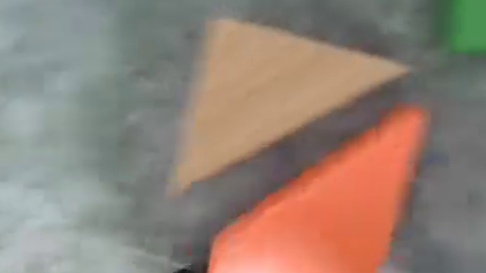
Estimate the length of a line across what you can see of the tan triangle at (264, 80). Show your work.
True size: about 2.4 cm
Edges: (232, 19), (292, 132)
Size in pixels = sqrt((292 - 232)^2 + (132 - 19)^2) = 128 px
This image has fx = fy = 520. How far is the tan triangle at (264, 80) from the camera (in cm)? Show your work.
Depth = focal length * true size / size in pixels = 520 * 2.4 / 128 = 9.8 cm
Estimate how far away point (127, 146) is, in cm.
10.8
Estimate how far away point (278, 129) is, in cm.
10.1
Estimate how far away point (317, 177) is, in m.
0.099
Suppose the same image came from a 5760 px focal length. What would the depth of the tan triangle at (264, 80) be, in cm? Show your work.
Depth = focal length * true size / size in pixels = 5760 * 2.4 / 128 = 108.0 cm
